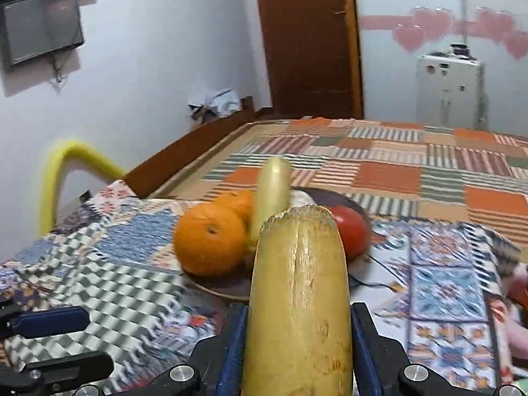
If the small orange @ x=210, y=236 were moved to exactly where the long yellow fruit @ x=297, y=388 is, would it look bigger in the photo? yes
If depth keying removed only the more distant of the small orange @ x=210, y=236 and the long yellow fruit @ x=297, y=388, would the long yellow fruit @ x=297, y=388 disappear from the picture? no
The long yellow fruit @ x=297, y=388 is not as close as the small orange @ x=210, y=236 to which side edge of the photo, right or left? left
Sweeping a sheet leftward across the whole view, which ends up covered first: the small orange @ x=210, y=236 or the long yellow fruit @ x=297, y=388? the long yellow fruit
